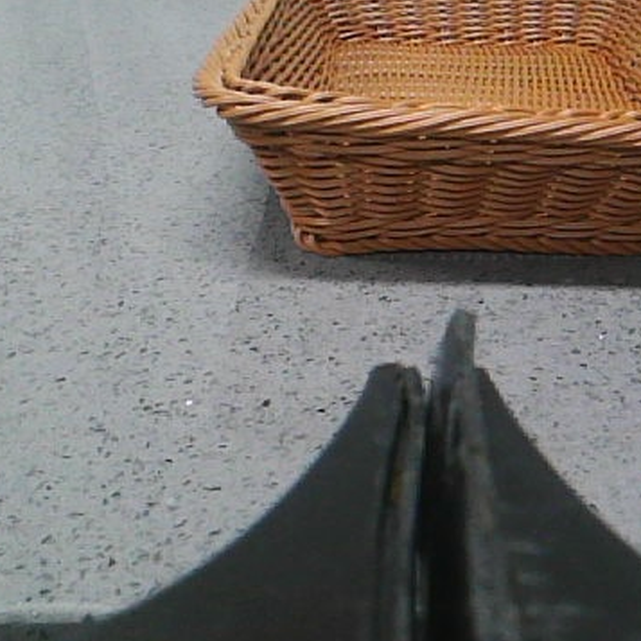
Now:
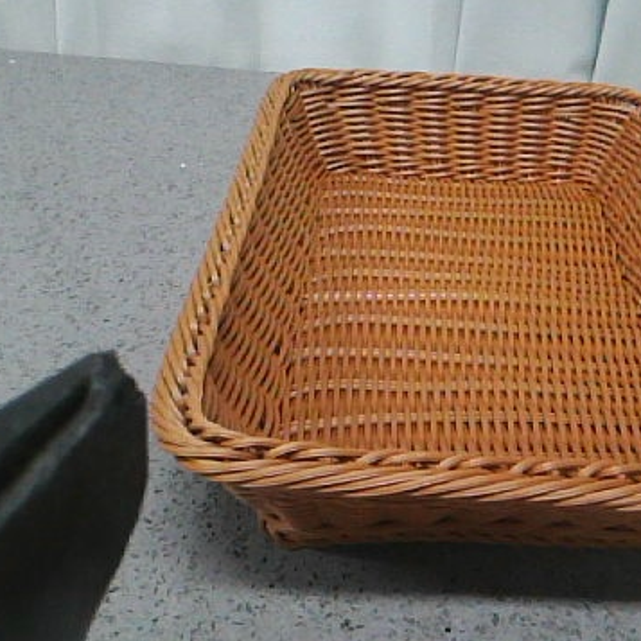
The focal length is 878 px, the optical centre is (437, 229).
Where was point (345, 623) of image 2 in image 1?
[383, 298]
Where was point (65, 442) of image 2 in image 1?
on the gripper
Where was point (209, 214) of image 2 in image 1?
hidden
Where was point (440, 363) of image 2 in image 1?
hidden
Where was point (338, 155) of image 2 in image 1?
[350, 24]
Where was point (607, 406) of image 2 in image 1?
hidden
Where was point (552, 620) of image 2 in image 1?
[579, 297]
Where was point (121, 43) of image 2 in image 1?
out of view
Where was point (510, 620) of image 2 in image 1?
[540, 297]
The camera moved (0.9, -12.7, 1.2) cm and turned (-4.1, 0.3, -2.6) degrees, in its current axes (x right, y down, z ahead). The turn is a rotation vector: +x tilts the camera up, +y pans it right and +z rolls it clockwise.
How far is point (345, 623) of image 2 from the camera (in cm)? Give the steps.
In image 1: (383, 298)
Lens distortion: small
Corrected for the turn = (383, 298) rotated by (4.1, -0.3, 2.6) degrees = (377, 232)
Parallax in y = 232 - 623 = -391 px
Pixels from centre = 232 - 229 = 3 px
Depth = (focal length * move down - pixels from centre * move ahead) / parallax = (878 * (-12.7) - 3 * 1.2) / (-391) = (-11150.6 - 3.6) / (-391) = -11154.2 / (-391) = 28.5 cm
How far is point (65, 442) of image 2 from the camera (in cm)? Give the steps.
In image 1: it moves with the camera, so can't triangulate
Depth by eye ≈ 8.4 cm
